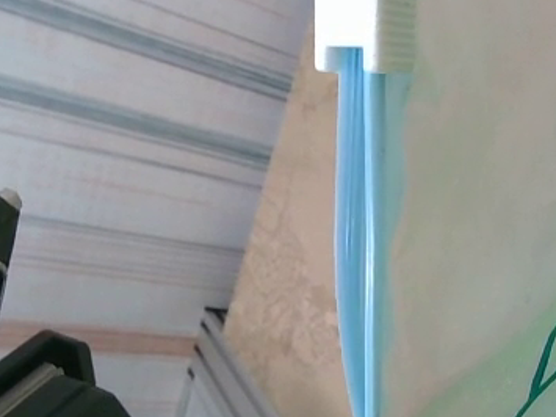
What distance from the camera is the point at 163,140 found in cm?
62.2

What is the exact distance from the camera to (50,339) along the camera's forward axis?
176 millimetres

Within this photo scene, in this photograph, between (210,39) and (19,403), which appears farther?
(210,39)

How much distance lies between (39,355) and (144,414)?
0.569 m

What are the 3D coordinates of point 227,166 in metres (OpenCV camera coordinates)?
(-0.049, -0.041, 0.652)

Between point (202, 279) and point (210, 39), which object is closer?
point (210, 39)

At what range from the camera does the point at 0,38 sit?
1.804 ft

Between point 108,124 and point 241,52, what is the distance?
0.143 metres

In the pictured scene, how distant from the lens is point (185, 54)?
606mm

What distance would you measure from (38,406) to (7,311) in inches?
19.62

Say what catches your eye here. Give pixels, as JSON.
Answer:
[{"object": "zipper", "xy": [364, 243]}]

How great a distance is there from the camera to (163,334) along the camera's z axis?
26.87 inches

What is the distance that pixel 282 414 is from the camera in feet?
1.633

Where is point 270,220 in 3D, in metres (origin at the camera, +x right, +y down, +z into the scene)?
(-0.006, 0.012, 0.577)

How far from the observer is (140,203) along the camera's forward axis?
63.1cm

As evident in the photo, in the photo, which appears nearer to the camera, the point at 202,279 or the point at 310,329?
the point at 310,329

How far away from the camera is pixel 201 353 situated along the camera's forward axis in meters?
0.675

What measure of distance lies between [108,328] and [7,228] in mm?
555
